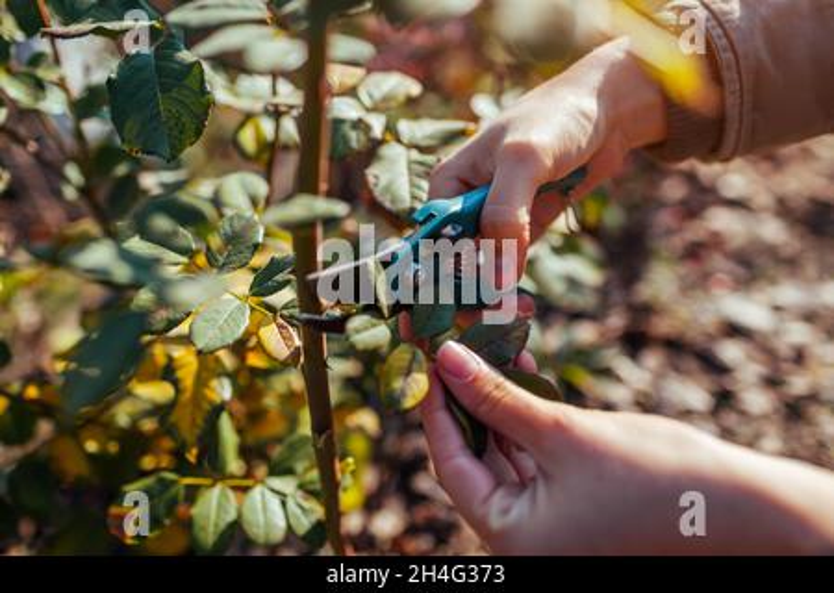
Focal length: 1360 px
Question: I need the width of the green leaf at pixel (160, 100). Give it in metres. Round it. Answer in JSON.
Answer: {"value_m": 0.05}

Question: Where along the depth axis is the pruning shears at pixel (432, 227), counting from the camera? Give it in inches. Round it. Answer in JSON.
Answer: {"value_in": 28}

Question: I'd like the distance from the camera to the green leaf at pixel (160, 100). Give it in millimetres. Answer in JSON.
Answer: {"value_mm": 664}

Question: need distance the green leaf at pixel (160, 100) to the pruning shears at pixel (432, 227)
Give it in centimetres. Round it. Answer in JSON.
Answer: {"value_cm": 16}

